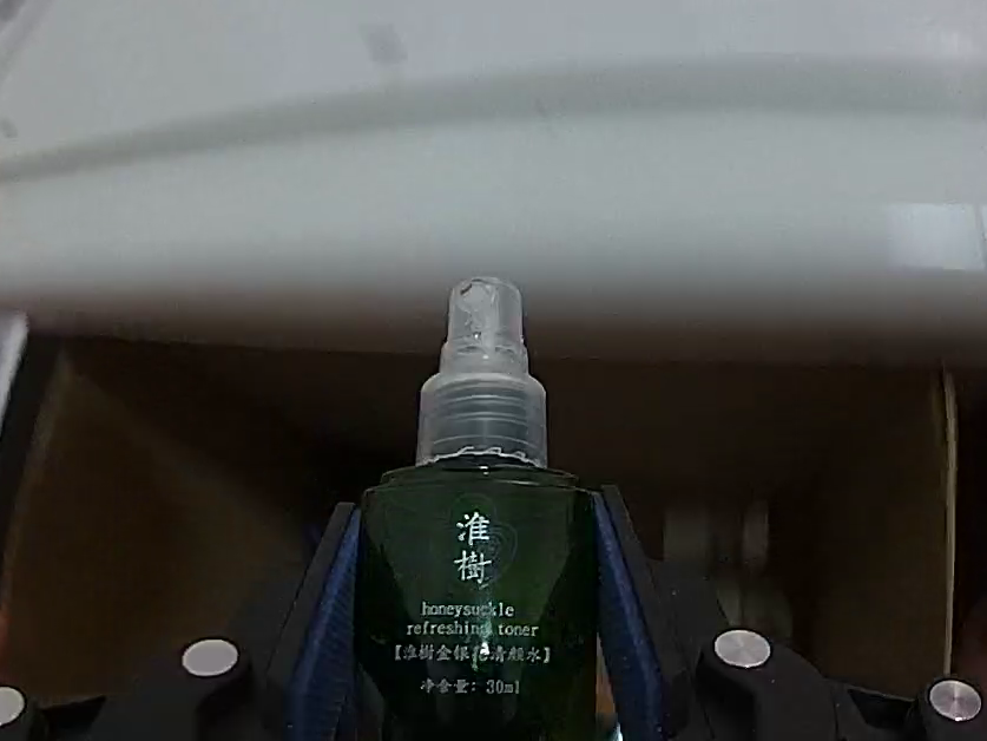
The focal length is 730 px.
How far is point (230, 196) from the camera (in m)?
0.23
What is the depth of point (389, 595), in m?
0.10
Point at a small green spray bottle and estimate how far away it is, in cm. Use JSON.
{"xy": [474, 585], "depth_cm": 10.0}
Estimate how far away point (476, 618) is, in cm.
9.8
